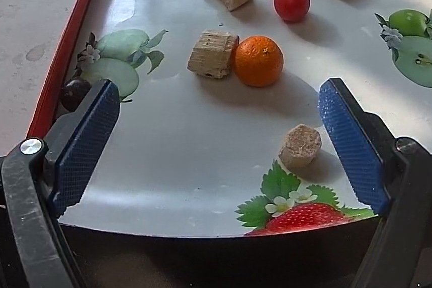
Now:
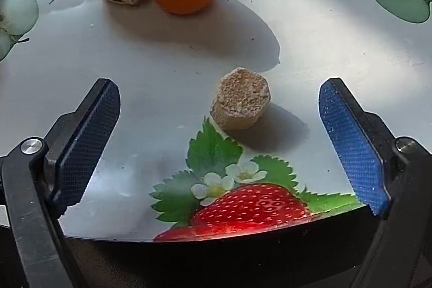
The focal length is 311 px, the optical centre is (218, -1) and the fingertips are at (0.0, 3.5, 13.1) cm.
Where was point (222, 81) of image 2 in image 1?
[289, 133]
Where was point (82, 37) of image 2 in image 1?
[180, 102]
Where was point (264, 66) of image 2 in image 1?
[317, 122]
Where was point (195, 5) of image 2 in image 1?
[268, 80]
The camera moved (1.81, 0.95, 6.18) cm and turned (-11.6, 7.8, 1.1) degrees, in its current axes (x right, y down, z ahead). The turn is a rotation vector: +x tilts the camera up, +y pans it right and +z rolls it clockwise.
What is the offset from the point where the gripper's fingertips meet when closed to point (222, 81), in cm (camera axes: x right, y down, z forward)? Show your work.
Match in image 1: (289, 133)
Lens distortion: too large to triangulate
Depth by eye: about 12.7 cm
Right of the camera = (x - centre x) * depth / focal length = (222 - 218) * 12.7 / 311 = 0.2 cm
Down from the camera = (y - centre y) * depth / focal length = (81 - (-1)) * 12.7 / 311 = 3.3 cm
From the fingertips = (right, down, depth) - fingertips = (0.2, 3.3, 12.7) - (0.0, 3.5, 13.1) = (0.2, -0.2, -0.4) cm
Is that point where the fingertips would close? yes
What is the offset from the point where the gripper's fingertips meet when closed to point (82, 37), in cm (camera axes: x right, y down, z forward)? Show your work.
Match in image 1: (180, 102)
Lens distortion: too large to triangulate
Depth by eye: about 16.0 cm
Right of the camera: about -7.5 cm
Down from the camera: about 2.1 cm
From the fingertips = (right, down, depth) - fingertips = (-7.5, 2.1, 16.0) - (0.0, 3.5, 13.1) = (-7.5, -1.4, 2.9) cm
Is that point where the fingertips would close? no
